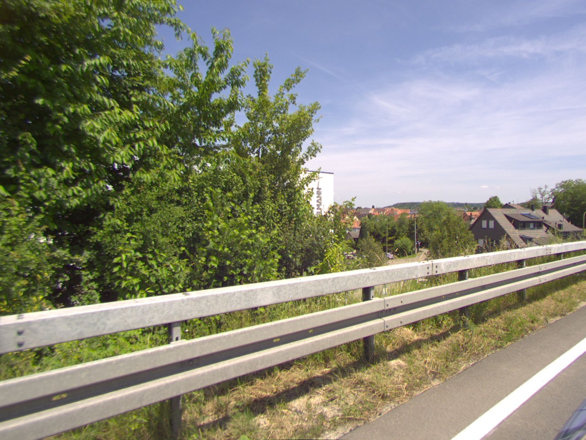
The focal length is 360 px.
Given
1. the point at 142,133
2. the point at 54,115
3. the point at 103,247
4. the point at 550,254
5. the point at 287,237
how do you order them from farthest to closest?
the point at 550,254
the point at 287,237
the point at 142,133
the point at 103,247
the point at 54,115

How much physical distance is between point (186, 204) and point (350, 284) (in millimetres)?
48086

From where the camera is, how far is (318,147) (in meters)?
8.04

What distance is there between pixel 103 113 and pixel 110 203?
1.25m

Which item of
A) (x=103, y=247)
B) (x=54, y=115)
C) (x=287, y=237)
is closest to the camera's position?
(x=54, y=115)

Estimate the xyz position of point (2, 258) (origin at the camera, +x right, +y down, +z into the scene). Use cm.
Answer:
(-315, 40, 407)

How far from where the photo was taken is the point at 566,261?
6488 mm

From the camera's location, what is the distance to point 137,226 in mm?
5602

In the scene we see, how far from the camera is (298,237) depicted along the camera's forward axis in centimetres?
778

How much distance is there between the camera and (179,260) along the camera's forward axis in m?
5.87

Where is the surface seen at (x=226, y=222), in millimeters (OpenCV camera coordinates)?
(-1150, 38, 6373)

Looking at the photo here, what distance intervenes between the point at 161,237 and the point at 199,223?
26.5 inches

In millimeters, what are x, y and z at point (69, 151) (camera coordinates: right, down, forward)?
(-3099, -908, 5151)

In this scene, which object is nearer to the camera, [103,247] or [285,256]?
[103,247]

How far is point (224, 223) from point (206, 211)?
0.51 meters

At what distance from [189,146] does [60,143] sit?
229cm

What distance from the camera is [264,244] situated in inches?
263

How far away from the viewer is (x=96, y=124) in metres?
4.88

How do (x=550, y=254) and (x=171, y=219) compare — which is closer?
(x=171, y=219)

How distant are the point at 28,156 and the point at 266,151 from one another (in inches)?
169

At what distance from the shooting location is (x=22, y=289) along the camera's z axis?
4653 millimetres

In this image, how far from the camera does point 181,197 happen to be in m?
6.59
